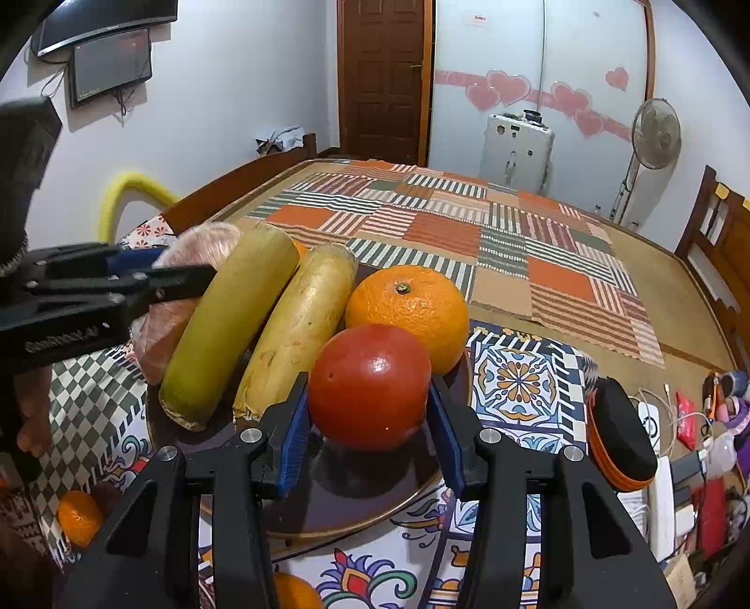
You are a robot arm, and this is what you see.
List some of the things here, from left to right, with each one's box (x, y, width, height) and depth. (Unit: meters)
1. dark brown plate: [146, 354, 325, 186], 0.112 m
2. green cylindrical vegetable: [159, 223, 140, 208], 0.128 m
3. green cylindrical vegetable: [234, 244, 123, 177], 0.137 m
4. patchwork mat: [247, 161, 417, 206], 0.604 m
5. orange fruit: [345, 265, 124, 110], 0.131 m
6. white suitcase: [479, 110, 76, 83], 1.201 m

